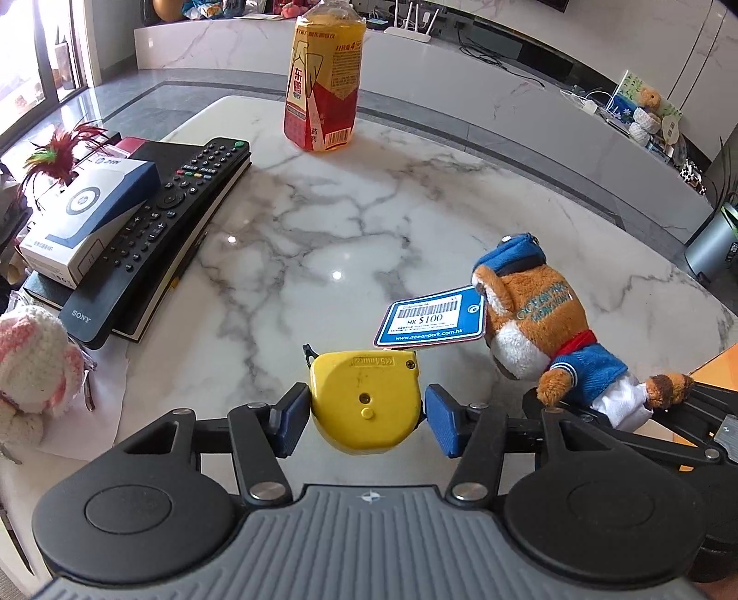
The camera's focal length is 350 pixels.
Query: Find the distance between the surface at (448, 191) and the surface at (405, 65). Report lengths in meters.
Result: 1.25 m
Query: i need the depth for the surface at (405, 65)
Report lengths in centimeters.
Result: 118 cm
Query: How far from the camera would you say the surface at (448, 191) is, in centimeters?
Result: 32 cm
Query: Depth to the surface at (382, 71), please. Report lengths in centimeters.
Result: 122 cm
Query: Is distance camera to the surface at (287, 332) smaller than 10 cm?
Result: no
